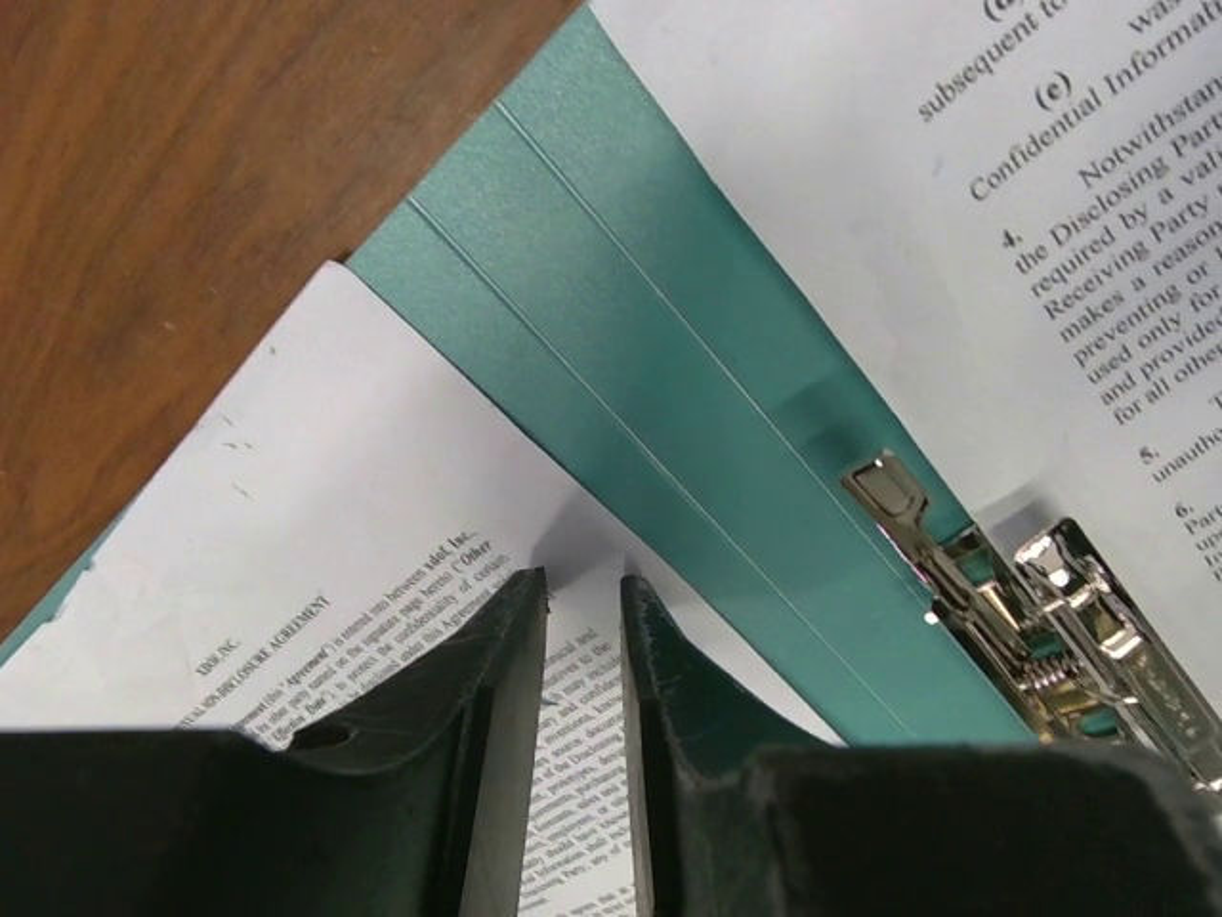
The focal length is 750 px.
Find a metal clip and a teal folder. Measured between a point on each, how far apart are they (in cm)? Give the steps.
Metal clip: pixel (1051, 625), depth ≈ 12.5 cm
Teal folder: pixel (566, 256), depth ≈ 11.4 cm
Gap across the image ≈ 10.0 cm
Depth gap = 12.5 - 11.4 = 1.1 cm
Distance = √(gap across the image² + depth gap²) = √(10.0² + 1.1²) = 10.1 cm
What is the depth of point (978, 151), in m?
0.10
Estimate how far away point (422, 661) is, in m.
0.10
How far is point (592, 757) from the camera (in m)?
0.17
